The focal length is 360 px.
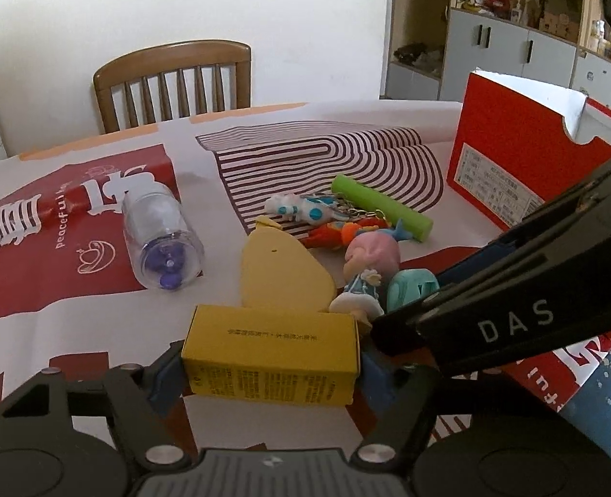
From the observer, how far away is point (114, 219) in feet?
0.796

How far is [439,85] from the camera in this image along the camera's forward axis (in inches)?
92.43

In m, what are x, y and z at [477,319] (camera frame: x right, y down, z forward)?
(0.041, 0.016, 0.077)

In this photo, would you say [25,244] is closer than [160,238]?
No

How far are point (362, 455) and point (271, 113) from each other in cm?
42.4

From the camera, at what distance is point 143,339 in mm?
167

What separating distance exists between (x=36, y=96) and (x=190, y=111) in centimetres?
47.8

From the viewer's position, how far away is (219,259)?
0.221 metres

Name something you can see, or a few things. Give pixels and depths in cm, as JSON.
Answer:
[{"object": "small yellow box", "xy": [272, 357], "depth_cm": 12.8}]

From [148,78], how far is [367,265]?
96.5 centimetres

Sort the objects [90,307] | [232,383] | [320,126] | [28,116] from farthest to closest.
1. [28,116]
2. [320,126]
3. [90,307]
4. [232,383]

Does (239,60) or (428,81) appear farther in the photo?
(428,81)

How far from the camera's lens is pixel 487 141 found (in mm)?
258

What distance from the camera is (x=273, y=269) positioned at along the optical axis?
0.641ft

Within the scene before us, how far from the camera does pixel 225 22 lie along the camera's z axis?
88.7cm

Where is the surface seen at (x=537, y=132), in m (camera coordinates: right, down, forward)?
(0.169, -0.084, 0.212)

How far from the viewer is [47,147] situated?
84.0cm

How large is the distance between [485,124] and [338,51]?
1020 mm
